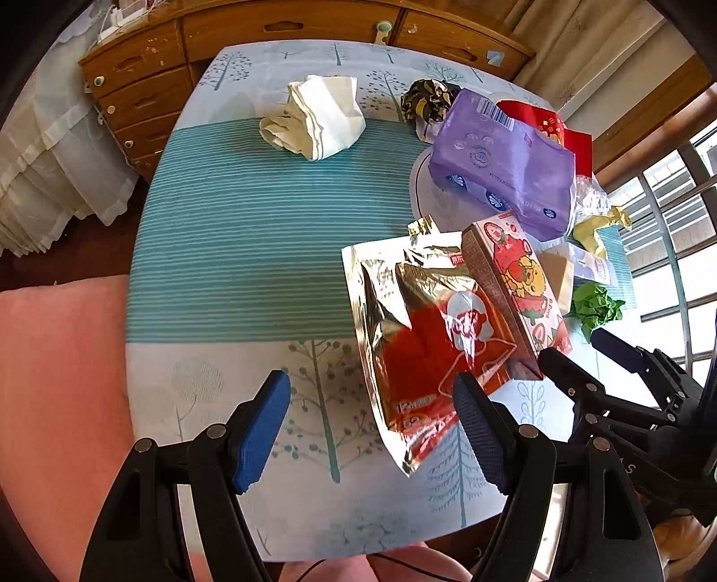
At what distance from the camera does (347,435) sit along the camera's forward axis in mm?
185

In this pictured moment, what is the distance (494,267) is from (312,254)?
0.140m

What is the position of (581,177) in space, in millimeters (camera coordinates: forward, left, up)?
(228, -253, 153)

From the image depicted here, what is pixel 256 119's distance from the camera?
230 millimetres

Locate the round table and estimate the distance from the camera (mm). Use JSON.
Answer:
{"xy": [251, 251], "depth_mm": 201}

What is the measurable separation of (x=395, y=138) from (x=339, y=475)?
319mm

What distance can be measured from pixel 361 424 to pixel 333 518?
85 millimetres

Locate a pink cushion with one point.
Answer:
(54, 381)

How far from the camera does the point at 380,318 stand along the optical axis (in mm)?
151

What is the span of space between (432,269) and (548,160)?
0.586 feet

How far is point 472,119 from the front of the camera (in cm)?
18.2

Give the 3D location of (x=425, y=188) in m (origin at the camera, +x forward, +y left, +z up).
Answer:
(0.246, -0.054, 0.113)

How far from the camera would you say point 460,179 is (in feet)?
0.668

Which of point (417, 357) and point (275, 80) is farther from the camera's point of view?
point (275, 80)

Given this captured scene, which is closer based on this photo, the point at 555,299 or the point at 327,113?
the point at 327,113

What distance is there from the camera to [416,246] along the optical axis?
0.162m

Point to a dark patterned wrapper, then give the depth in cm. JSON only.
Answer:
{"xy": [430, 100], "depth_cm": 22.0}

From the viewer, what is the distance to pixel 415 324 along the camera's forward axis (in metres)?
0.158

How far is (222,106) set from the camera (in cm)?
22.7

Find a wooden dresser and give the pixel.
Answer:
(147,75)

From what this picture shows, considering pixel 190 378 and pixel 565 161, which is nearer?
pixel 190 378
